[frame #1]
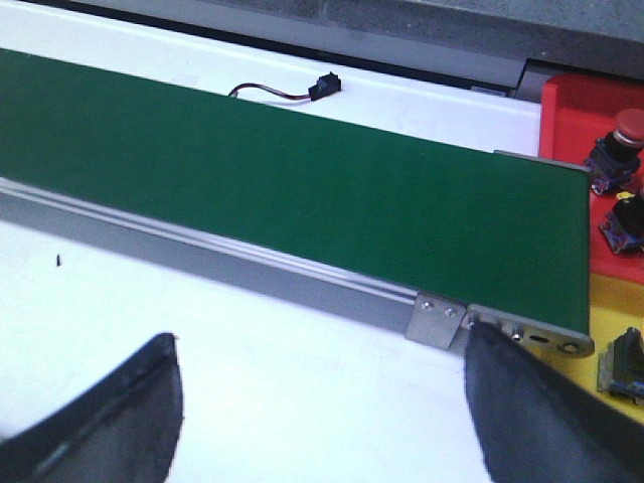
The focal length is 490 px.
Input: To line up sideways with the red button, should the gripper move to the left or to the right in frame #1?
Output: right
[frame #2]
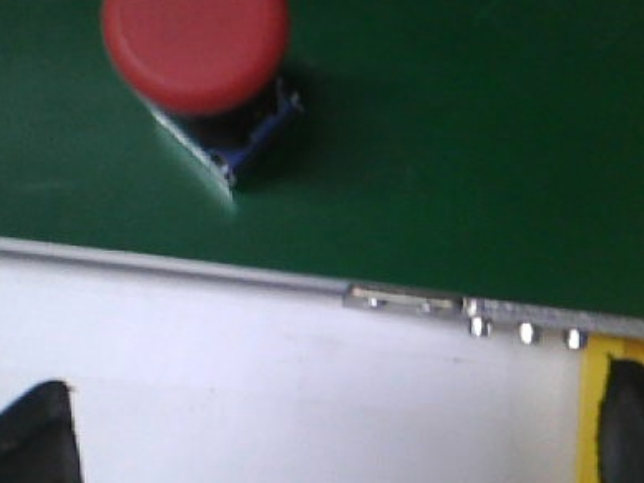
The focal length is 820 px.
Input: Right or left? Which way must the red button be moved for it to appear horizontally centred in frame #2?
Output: right
